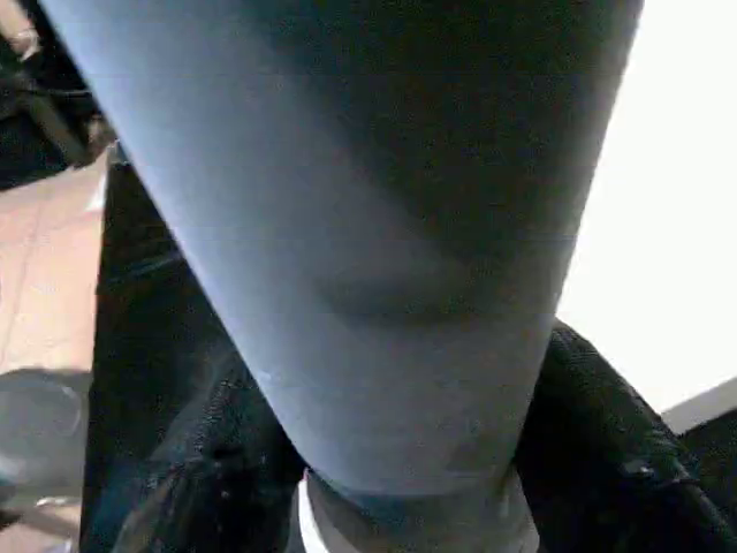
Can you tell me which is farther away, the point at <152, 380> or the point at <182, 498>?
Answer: Probably the point at <152, 380>.
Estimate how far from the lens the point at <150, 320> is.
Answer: Its depth is about 23.1 cm.
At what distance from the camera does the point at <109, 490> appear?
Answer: 18.1 cm from the camera.
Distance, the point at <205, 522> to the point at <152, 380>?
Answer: Roughly 17.0 cm.
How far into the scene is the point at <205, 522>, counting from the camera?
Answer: Estimated at 6.0 cm.
